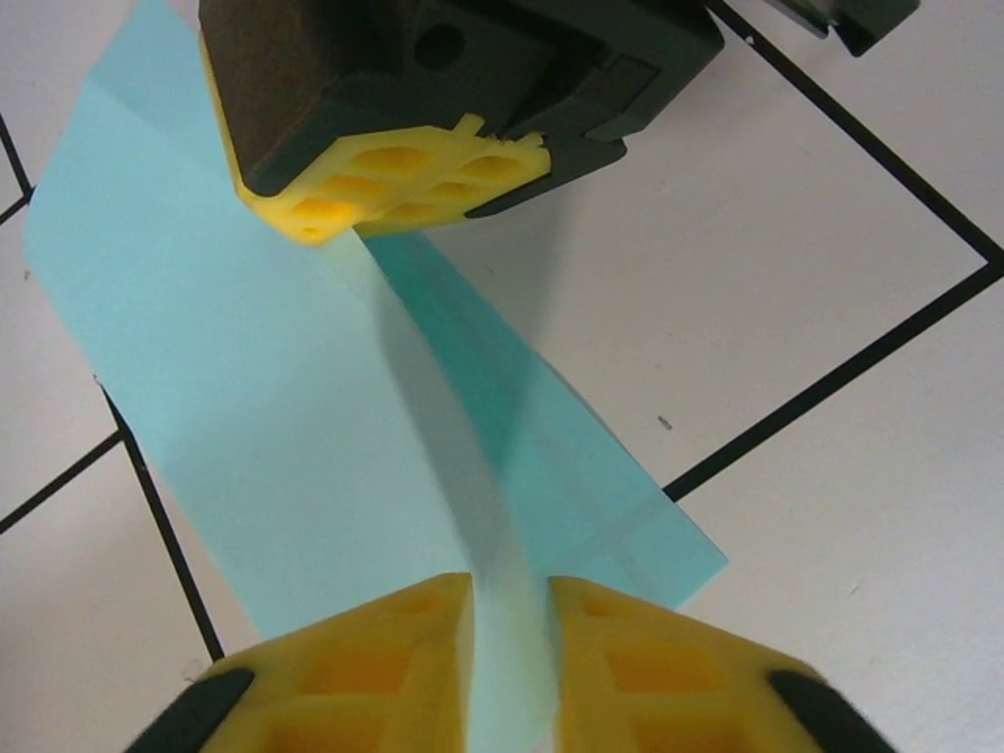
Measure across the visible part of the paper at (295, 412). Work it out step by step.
Actual span ≈ 9.8 cm
Edge pixels: (188, 515), (449, 266)
Span in pixels = √((449 − 188)² + (515 − 266)²) = 361 px
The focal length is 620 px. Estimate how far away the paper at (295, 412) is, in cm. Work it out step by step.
Distance = focal length × actual span / span in pixels = 620 × 9.8 / 361 = 16.8 cm
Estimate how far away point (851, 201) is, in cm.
13.8
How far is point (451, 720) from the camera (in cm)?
6.2
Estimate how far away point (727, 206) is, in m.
0.14
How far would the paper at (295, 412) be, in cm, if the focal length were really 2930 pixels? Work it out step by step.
Distance = focal length × actual span / span in pixels = 2930 × 9.8 / 361 = 79.5 cm
